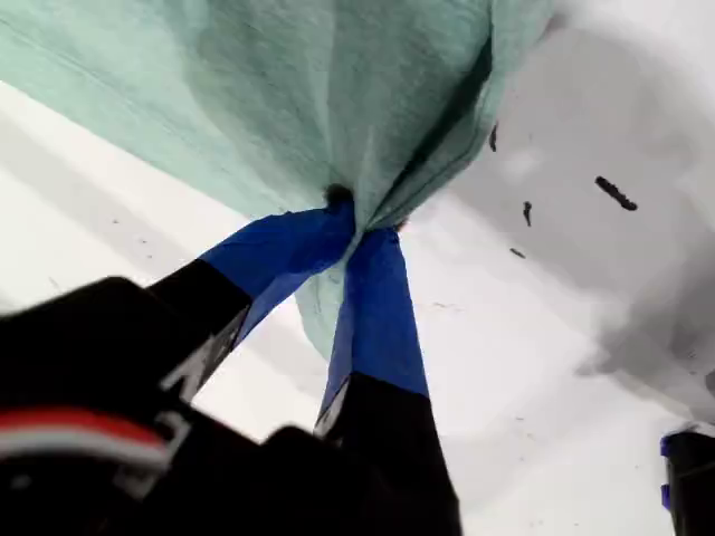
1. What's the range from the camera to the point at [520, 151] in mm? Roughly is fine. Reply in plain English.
Roughly 172 millimeters from the viewpoint.
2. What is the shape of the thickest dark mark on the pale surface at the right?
It is a short, roughly straight bar set at a slant.
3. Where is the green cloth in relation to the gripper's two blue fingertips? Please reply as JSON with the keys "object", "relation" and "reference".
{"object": "green cloth", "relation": "pinched between", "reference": "blue fingertips"}
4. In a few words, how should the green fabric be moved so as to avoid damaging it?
Lift slowly, without tugging.
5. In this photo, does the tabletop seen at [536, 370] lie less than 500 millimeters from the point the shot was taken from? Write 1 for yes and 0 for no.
1
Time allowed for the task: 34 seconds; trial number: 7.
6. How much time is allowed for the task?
The time allowed for the task is 34 seconds.
